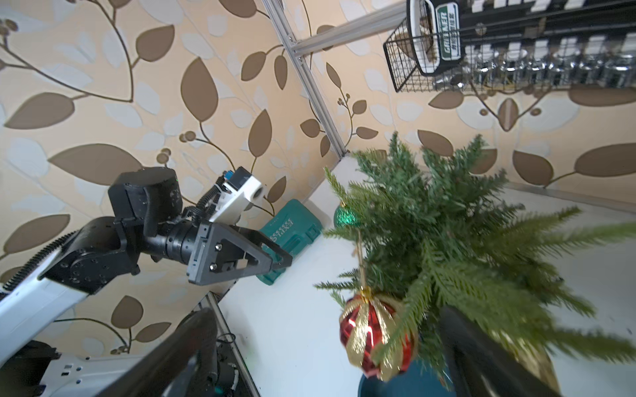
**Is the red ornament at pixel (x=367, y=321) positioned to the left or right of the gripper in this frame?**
right

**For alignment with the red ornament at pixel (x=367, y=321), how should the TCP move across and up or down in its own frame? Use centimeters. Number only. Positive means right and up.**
[3.9, -9.7]

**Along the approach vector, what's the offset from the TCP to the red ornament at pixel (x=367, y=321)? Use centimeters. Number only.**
6.9

